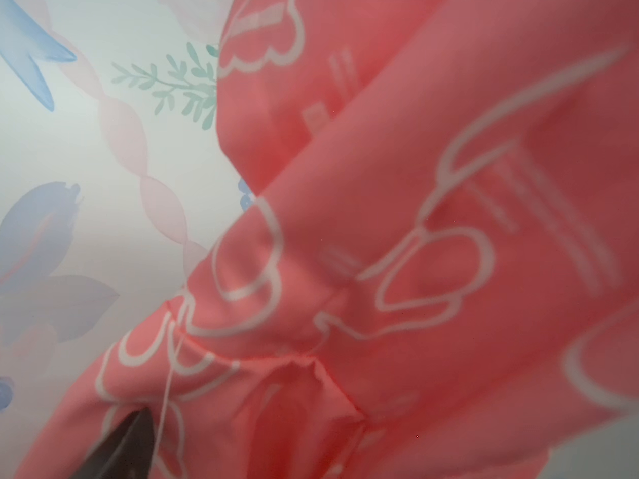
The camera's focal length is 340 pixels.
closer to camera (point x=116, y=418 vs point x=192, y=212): Point x=116, y=418.
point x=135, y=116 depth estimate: 290 millimeters.
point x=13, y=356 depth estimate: 226 millimeters.
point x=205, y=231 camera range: 352 millimeters.
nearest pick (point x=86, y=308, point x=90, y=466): Point x=90, y=466.
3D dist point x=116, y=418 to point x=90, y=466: 10 millimeters.
